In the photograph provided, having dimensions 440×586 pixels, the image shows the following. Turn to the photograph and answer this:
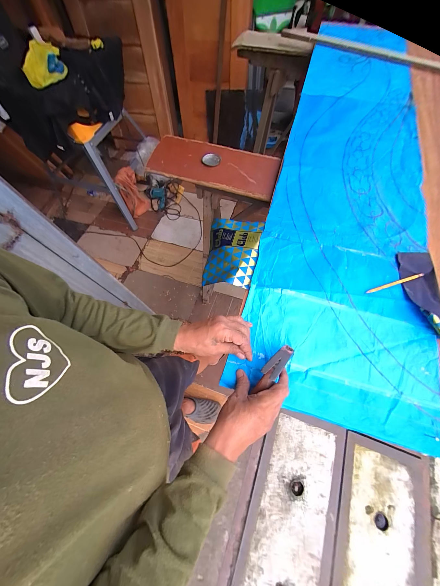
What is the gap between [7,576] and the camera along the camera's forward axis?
12.8cm

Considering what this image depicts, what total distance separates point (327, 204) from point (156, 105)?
75.38 inches

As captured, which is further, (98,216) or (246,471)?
(98,216)

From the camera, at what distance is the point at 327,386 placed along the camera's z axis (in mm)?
391

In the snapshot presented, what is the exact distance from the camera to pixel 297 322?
0.443 m

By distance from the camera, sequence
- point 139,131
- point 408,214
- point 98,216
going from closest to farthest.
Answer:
1. point 408,214
2. point 139,131
3. point 98,216

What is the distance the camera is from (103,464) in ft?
0.690

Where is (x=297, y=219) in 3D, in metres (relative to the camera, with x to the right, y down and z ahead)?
(0.210, -0.199, 0.543)

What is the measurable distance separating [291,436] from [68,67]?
2.242m

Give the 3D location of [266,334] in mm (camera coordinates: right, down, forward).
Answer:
(102, 91, 434)

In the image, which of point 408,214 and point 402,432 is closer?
point 402,432

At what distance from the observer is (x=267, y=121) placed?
1.471m

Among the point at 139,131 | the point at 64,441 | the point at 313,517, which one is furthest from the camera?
the point at 139,131

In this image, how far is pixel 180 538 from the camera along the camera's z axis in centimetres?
23.4

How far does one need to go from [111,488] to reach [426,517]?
1.688 metres

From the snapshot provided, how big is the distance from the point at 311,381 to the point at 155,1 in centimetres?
215.7

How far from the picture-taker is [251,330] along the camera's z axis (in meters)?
0.439

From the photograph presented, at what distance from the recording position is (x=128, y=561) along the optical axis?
0.224m

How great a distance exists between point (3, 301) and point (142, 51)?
1.997 meters

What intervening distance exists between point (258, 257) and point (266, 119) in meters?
1.533

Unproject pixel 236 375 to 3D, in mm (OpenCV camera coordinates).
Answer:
(32, 165, 402)

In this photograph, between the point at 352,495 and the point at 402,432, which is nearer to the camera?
the point at 402,432

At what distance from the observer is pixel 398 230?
51.8 centimetres
